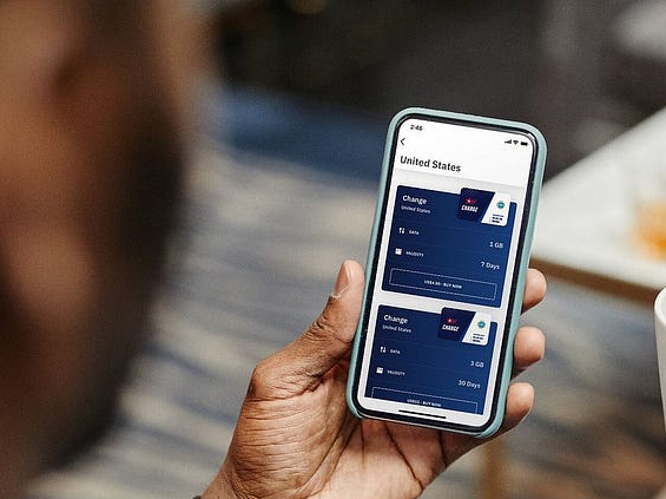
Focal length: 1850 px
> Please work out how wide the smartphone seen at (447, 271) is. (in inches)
My estimate is 2.9 in.
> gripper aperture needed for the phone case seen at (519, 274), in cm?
Just about 7.4 cm.
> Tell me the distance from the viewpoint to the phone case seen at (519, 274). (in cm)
It's about 84.9 cm away.
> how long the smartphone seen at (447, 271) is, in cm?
close to 14.3 cm
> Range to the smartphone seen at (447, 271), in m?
0.853 m, roughly.
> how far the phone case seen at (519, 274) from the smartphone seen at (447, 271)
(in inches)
My estimate is 1.3 in.
